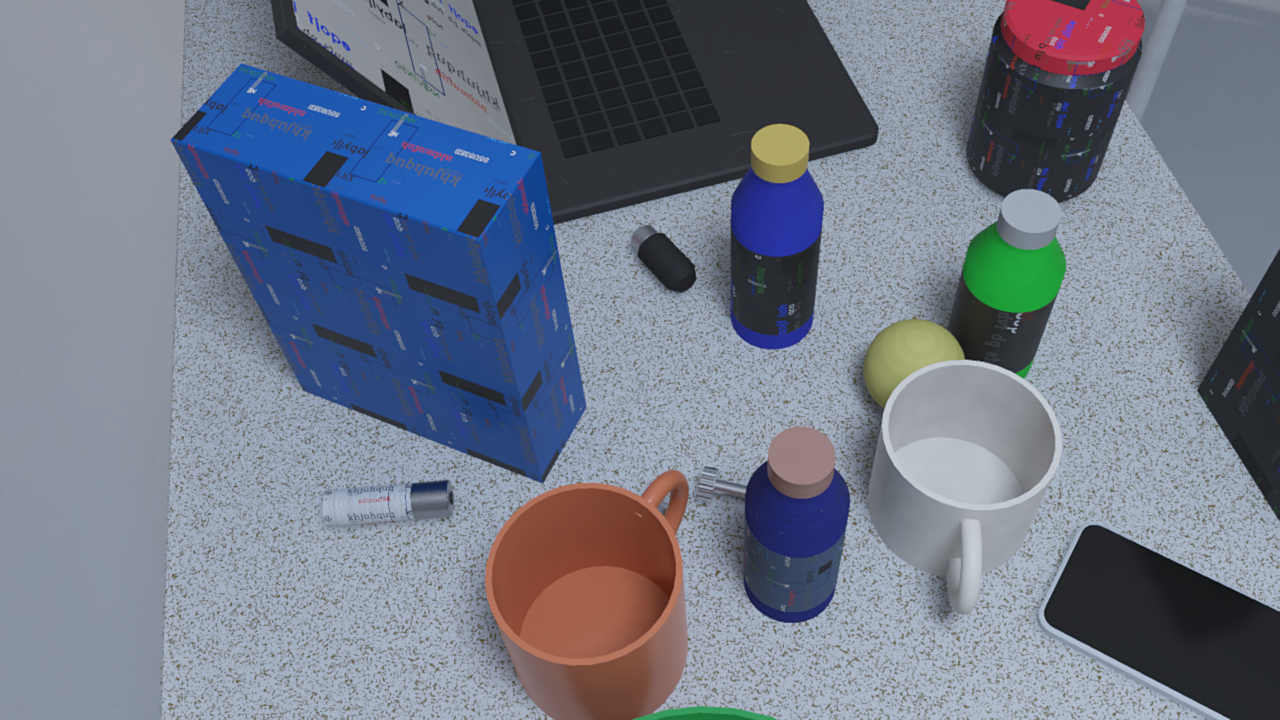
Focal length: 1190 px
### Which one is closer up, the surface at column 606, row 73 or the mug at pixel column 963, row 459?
mug at pixel column 963, row 459

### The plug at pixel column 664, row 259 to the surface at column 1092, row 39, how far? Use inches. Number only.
11.0

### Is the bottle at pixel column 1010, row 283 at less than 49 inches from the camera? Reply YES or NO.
YES.

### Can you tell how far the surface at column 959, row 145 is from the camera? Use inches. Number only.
32.0

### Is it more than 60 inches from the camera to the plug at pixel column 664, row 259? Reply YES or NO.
NO.

